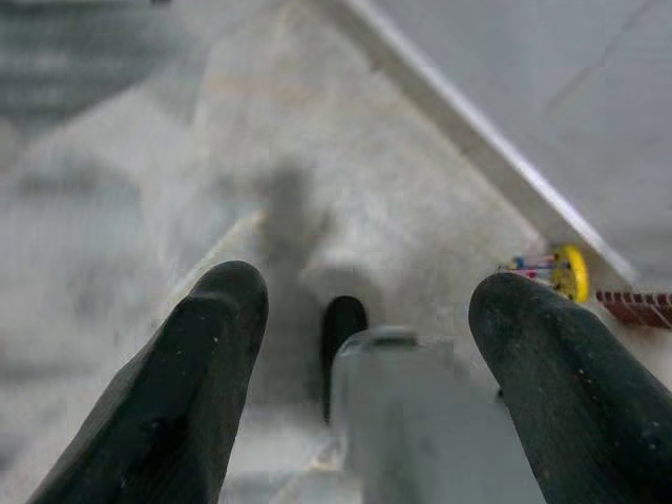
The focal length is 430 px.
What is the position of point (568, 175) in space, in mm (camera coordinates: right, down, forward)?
(321, -105, 594)

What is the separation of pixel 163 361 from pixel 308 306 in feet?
1.90

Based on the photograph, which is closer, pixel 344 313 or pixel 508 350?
pixel 508 350

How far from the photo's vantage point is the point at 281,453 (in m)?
0.62

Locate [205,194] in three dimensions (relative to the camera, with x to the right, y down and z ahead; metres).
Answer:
(-0.202, -0.084, 0.638)

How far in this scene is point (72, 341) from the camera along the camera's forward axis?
0.62 meters

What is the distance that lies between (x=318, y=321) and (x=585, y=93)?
1.487 ft

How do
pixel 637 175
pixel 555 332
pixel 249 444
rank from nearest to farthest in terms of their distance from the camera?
pixel 555 332
pixel 637 175
pixel 249 444

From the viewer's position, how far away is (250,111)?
2.122 feet

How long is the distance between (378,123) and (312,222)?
0.600ft

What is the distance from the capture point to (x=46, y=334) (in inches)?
24.24

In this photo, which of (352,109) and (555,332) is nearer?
(555,332)

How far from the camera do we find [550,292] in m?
0.08

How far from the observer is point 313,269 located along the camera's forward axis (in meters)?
0.64

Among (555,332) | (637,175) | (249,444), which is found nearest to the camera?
(555,332)

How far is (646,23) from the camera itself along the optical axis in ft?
1.30

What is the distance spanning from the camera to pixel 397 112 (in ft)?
2.15

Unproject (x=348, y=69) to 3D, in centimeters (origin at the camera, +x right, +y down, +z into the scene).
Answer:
(1.3, -27.9, 65.5)

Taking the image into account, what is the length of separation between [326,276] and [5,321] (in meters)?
0.47

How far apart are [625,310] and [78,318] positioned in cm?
80.4

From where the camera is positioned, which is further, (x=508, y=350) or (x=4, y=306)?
(x=4, y=306)

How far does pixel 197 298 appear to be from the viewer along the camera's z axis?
7.7 centimetres

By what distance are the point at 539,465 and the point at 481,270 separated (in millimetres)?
601
